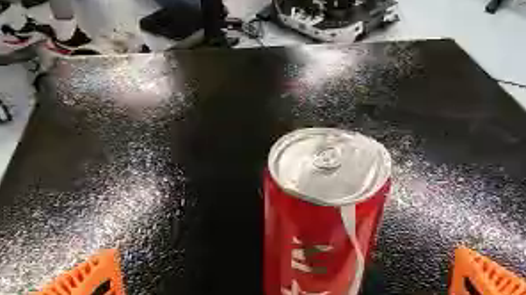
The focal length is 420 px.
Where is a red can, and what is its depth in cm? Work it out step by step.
Position in the image: (324, 230)
Opposite edges: (264, 210), (373, 242)
Size in pixels = √((373 - 264)² + (242 - 210)²) = 114 px
Real size ≈ 5.2 cm
Distance from the camera = focal length · real size / size in pixels = 420 · 5.2 / 114 = 19.2 cm
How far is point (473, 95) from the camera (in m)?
0.432
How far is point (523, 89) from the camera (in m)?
2.016
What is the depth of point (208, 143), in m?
0.353
